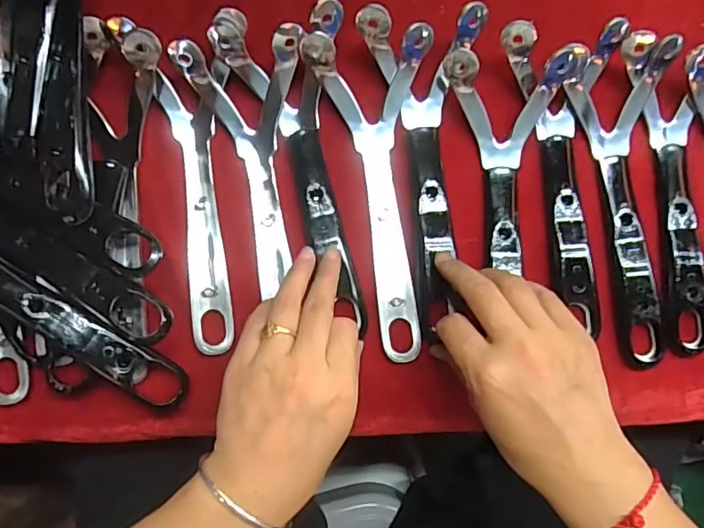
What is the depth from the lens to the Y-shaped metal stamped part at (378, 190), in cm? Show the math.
Edges: (408, 30), (406, 363)
Actual span parallel to the image plane ~ 22.5 cm
Span in pixels = sqrt((408 - 406)**2 + (363 - 30)**2) = 333 px
Focal length ~ 530 px
Depth = focal length * actual span / span in pixels = 530 * 22.5 / 333 = 35.8 cm
